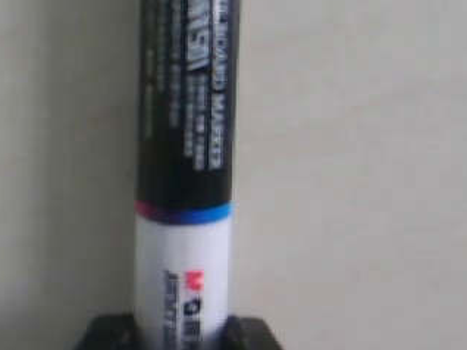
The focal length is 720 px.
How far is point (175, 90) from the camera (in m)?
0.096
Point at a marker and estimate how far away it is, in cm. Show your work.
Pixel: (184, 153)
Edge pixels: (136, 210), (230, 212)
Size in pixels = sqrt((230 - 136)^2 + (212 - 210)^2) = 94 px
Real size ≈ 1.3 cm
Distance from the camera = focal length * real size / size in pixels = 720 * 1.3 / 94 = 10.0 cm
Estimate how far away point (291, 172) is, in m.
0.123
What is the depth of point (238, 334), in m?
0.107
